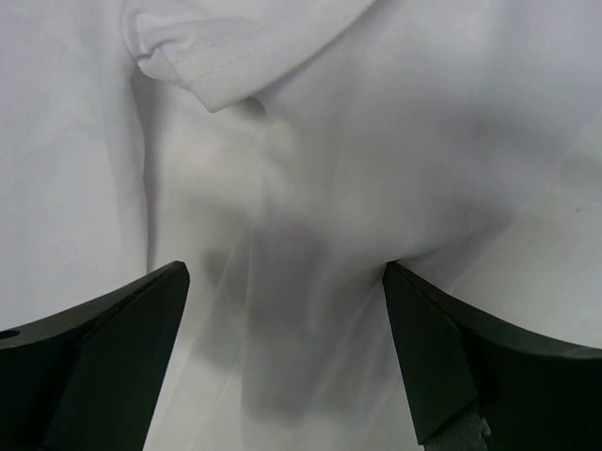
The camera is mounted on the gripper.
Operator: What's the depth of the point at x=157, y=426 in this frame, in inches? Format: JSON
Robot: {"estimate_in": 8.8}
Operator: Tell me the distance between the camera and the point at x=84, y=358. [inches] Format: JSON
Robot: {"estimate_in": 3.1}
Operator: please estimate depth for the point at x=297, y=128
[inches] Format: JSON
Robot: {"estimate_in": 5.3}
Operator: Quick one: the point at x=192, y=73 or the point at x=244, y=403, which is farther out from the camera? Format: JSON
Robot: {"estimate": "point at x=244, y=403"}
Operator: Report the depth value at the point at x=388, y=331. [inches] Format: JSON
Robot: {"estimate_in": 6.2}
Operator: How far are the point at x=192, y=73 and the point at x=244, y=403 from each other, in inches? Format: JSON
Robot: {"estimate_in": 6.3}
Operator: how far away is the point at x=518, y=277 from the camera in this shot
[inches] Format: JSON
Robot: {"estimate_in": 5.4}
